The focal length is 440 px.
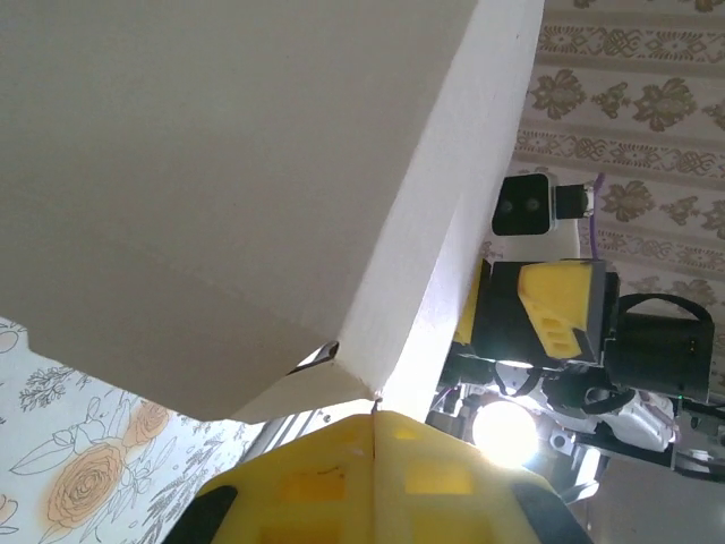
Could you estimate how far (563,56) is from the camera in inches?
23.05

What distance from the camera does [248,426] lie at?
13.46 inches

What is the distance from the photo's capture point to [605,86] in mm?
583

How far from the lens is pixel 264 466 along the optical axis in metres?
0.069

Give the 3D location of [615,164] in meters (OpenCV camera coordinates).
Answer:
(0.355, -0.153, 0.623)

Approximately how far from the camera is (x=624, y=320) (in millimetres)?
311

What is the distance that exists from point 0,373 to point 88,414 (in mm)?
49

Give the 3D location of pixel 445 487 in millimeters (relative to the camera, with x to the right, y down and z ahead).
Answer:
(13, 36, 73)

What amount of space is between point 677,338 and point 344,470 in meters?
0.306

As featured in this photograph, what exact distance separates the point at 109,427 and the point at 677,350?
340mm

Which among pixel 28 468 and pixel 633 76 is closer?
pixel 28 468

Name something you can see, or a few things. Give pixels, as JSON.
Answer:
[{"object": "box", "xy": [228, 170]}]

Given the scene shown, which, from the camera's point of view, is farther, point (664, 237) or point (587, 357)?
point (664, 237)

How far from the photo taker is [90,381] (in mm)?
196

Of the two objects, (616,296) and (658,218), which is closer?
(616,296)

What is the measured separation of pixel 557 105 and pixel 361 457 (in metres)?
0.665

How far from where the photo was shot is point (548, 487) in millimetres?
62

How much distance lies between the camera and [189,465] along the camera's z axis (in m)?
0.282
